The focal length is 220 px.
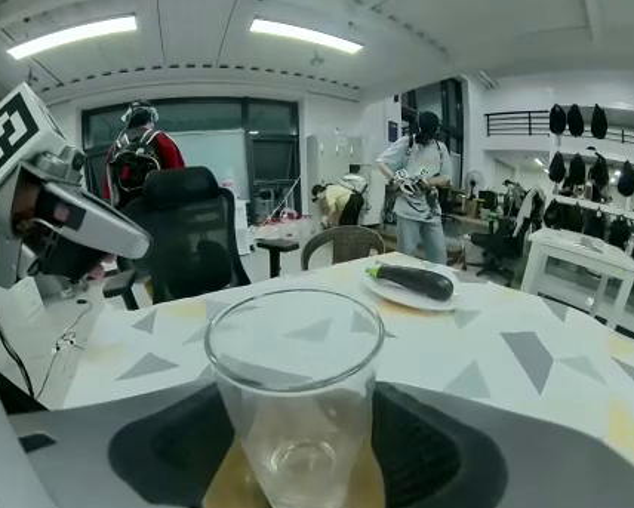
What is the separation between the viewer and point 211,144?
3.299m

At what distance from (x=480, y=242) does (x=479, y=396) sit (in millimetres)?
2682

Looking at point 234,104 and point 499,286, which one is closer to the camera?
point 499,286

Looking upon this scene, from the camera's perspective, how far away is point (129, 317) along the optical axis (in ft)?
0.973

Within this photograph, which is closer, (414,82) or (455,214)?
(414,82)

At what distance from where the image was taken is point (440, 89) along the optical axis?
16.281 ft

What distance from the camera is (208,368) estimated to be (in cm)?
21.4

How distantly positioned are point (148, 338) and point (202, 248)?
81.4 centimetres

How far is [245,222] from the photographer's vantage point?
327.1 centimetres

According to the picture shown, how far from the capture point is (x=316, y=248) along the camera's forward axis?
153.7cm

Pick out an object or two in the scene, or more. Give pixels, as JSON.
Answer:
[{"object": "clear glass", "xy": [292, 390]}]

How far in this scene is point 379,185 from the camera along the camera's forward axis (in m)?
4.129

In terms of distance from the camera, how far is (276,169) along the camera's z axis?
3.883 metres

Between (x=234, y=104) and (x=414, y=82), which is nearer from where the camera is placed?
(x=414, y=82)

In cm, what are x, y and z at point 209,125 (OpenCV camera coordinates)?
(-173.5, -216.2, 323.2)

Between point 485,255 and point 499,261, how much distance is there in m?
0.193

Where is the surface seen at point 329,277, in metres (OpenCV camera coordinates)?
(0.027, 0.049, 0.464)

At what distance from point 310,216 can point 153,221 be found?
320.9 cm
